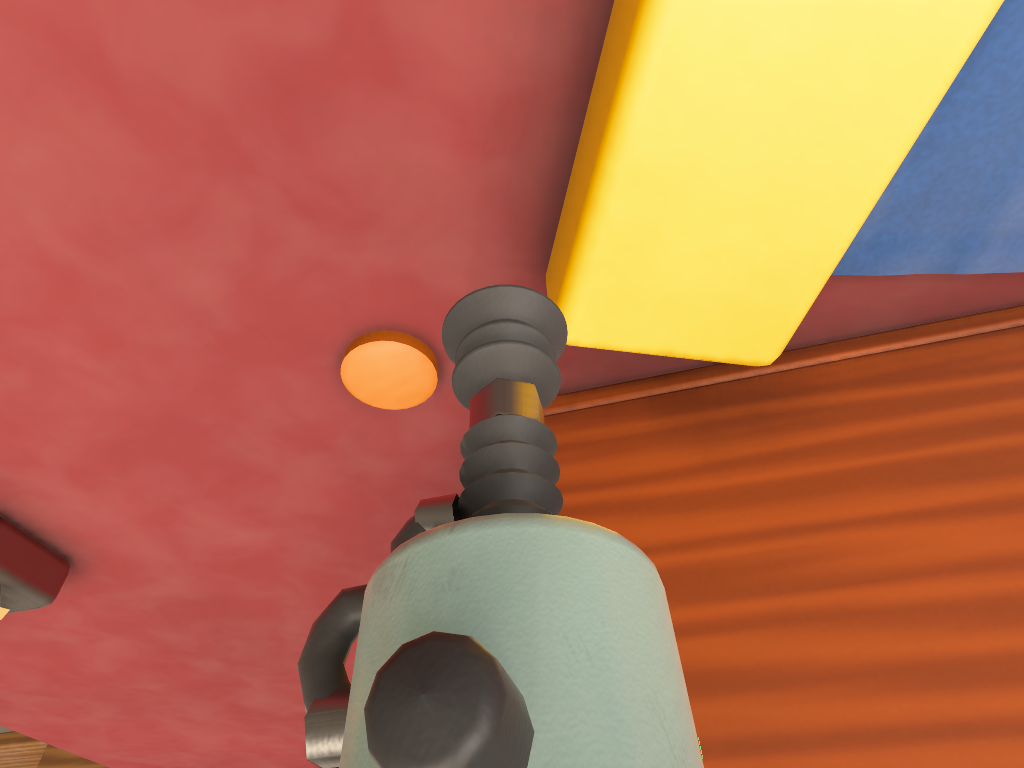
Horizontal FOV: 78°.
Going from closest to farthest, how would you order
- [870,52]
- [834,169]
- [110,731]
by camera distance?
1. [870,52]
2. [834,169]
3. [110,731]

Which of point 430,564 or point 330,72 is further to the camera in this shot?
point 330,72

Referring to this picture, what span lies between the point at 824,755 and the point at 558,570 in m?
0.167

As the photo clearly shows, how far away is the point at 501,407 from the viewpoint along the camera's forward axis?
4.01 inches

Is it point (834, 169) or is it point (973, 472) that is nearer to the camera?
point (834, 169)

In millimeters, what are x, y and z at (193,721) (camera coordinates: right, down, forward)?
(-317, 336, 624)

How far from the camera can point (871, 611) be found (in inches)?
8.03

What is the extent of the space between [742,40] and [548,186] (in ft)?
0.287

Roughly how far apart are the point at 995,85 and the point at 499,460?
0.737 ft

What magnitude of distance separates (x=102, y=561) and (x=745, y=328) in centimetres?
41.7

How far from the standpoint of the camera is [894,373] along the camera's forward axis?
0.873ft

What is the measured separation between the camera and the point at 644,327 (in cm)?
22.1

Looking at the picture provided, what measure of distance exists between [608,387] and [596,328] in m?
0.085

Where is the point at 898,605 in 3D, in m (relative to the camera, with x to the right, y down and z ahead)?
(0.125, 0.072, 0.203)

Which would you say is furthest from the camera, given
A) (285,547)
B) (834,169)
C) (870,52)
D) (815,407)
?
(285,547)

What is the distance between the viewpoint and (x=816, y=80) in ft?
0.537

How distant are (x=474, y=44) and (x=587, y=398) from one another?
0.527 feet

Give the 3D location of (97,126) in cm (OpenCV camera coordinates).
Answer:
(-14.0, -8.7, 21.1)

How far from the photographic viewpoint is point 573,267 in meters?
0.207

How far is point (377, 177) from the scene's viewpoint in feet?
0.744

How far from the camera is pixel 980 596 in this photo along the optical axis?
199 mm

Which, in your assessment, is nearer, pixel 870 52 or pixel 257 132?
pixel 870 52

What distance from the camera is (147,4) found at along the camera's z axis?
0.187 meters
